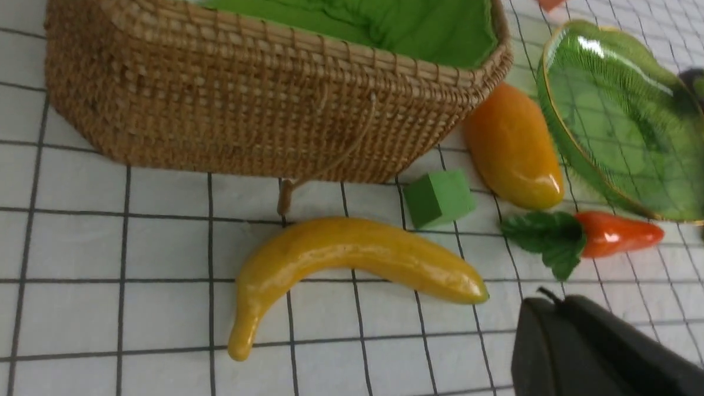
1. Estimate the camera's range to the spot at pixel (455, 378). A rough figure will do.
38 centimeters.
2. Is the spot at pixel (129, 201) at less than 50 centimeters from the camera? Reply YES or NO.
YES.
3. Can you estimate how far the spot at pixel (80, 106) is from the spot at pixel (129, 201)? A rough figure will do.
6 centimeters.
